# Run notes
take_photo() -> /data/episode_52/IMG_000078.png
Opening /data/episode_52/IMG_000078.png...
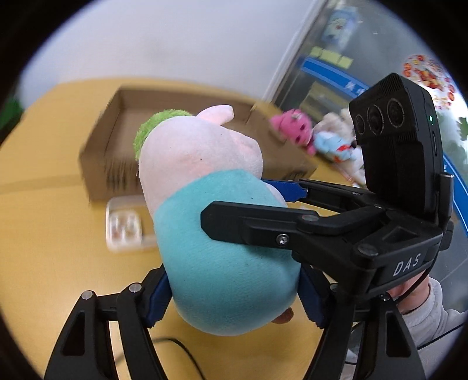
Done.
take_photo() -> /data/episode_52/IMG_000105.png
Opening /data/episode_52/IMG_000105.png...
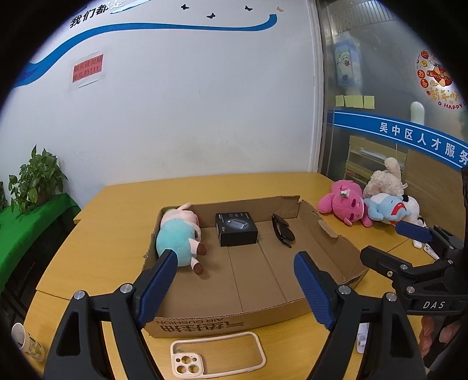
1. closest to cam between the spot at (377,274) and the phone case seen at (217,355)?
phone case seen at (217,355)
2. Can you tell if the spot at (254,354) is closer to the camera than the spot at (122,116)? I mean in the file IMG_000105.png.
Yes.
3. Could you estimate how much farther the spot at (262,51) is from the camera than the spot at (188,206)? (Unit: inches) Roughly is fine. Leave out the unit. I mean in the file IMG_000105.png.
10
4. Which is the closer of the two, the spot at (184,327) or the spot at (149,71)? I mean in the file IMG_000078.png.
spot at (184,327)
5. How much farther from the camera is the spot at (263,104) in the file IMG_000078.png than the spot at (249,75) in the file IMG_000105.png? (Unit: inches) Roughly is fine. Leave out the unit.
8
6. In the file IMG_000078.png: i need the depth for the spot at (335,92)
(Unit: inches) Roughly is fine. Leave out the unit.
29
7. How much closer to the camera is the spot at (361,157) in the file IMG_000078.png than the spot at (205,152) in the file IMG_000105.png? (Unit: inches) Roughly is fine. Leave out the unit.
13
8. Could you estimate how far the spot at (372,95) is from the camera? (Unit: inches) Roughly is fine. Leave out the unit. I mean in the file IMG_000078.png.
3
